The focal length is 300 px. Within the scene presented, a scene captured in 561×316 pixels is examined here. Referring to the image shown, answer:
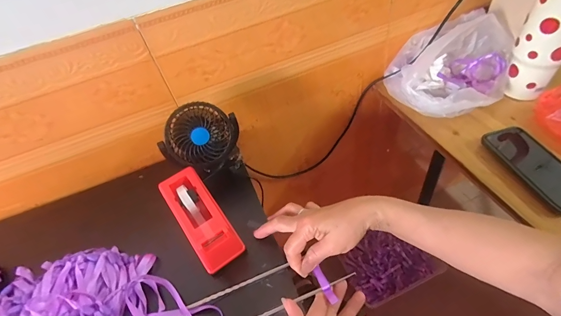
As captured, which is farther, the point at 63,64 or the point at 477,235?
the point at 63,64

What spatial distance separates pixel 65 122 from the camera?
500 millimetres

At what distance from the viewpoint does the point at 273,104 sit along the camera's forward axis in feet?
2.193

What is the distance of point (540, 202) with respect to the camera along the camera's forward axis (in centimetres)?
44.6

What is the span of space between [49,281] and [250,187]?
310 millimetres

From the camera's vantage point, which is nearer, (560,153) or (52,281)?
(52,281)

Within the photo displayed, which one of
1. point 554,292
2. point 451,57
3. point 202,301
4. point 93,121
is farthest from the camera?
point 451,57

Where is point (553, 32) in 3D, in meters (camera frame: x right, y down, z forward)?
(0.437, -0.201, 0.479)

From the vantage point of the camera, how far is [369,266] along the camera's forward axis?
997 millimetres

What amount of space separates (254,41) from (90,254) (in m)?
0.424

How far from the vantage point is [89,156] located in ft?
1.882

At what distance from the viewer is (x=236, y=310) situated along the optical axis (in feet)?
1.300

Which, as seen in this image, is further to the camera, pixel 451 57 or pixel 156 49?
pixel 451 57

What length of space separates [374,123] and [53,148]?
0.791 m

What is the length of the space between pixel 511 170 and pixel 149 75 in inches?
23.86

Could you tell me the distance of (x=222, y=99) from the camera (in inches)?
23.45

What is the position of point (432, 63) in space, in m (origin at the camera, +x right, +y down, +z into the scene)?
(0.302, -0.189, 0.599)

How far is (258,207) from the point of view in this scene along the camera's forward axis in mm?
500

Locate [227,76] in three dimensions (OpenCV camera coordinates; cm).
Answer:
(-10.0, -15.3, 56.7)

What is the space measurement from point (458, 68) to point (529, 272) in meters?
0.448

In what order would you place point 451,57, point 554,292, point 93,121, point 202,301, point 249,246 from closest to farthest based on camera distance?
1. point 554,292
2. point 202,301
3. point 249,246
4. point 93,121
5. point 451,57

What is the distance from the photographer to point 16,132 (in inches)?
18.99

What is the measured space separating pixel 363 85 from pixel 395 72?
0.252 feet
